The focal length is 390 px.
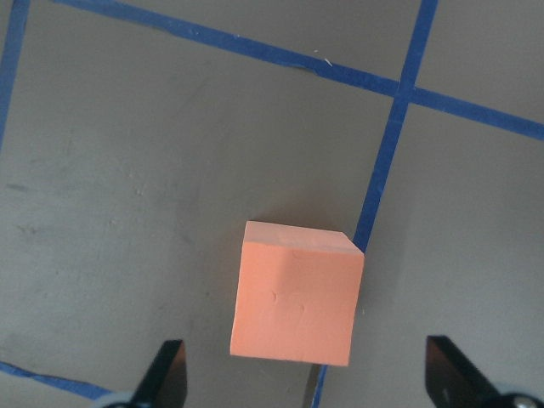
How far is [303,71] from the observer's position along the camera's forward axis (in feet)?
0.78

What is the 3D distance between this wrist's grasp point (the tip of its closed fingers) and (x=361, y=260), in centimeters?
5.6

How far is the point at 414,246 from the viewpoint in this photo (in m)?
0.25

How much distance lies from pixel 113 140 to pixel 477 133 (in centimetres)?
22.5

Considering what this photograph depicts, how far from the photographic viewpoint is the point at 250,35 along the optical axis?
0.23 metres

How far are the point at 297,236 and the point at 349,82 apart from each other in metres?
0.10

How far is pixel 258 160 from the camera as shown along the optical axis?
0.24m

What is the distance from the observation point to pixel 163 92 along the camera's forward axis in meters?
0.24

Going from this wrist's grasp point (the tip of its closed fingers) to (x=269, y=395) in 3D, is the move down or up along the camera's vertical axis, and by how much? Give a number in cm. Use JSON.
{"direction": "down", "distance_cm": 7.1}

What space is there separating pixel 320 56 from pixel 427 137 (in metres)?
0.08

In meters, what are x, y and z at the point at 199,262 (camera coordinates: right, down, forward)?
(-0.047, 0.036, 0.253)

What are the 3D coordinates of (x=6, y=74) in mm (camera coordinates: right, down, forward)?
(-160, -79, 236)

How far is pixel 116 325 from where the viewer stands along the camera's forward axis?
10.15 inches

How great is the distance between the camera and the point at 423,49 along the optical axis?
23.8 cm

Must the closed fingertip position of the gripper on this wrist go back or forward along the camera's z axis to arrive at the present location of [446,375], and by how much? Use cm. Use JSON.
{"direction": "back", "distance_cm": 3.2}

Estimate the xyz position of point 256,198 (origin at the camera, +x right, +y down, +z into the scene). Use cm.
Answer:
(-1.1, -0.4, 24.8)

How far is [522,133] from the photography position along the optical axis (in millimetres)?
246

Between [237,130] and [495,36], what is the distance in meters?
0.17

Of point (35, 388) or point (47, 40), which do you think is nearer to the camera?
point (47, 40)

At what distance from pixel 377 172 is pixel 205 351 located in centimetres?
16.2

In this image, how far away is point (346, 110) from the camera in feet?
0.79

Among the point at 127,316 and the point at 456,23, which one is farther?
the point at 127,316

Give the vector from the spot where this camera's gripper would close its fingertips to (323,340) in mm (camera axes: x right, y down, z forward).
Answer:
(13, 10, 38)

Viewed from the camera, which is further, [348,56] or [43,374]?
[43,374]

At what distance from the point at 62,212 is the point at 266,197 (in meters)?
0.13
